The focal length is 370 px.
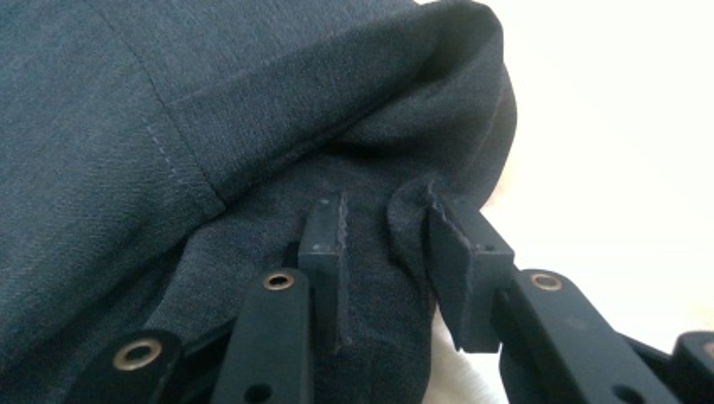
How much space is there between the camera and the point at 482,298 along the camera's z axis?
0.240ft

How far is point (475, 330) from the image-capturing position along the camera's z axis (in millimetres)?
76

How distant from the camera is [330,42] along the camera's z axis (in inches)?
3.44

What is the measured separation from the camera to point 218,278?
84 millimetres

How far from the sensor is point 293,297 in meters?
0.064

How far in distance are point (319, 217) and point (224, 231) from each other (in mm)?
25

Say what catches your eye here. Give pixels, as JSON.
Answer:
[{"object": "garment", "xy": [127, 118]}]

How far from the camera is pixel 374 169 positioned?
10.3 cm

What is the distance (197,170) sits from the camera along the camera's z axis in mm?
85

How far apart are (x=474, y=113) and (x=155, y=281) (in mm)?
93

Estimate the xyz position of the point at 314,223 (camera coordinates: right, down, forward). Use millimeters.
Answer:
(-9, 5, 82)

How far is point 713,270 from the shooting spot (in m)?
0.116

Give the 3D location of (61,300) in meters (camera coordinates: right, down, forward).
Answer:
(-0.066, 0.022, 0.082)

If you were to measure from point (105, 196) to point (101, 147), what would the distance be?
1.2cm

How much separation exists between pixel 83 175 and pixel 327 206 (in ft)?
0.185
